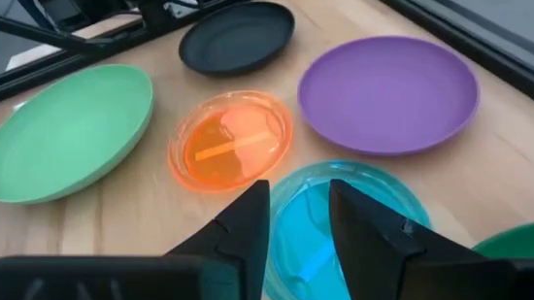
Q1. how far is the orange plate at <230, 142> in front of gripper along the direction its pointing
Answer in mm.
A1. 268 mm along the approach axis.

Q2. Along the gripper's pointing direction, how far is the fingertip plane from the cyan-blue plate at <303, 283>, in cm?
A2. 11.0 cm along the approach axis.

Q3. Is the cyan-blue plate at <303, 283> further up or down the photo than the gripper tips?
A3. The cyan-blue plate at <303, 283> is further down in the photo.

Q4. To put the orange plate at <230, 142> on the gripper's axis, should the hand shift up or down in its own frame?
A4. It's down in the gripper's frame.

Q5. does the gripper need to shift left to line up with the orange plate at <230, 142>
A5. Yes.

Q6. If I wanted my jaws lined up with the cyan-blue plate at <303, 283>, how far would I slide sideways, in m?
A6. I'd say 0.019 m to the right.

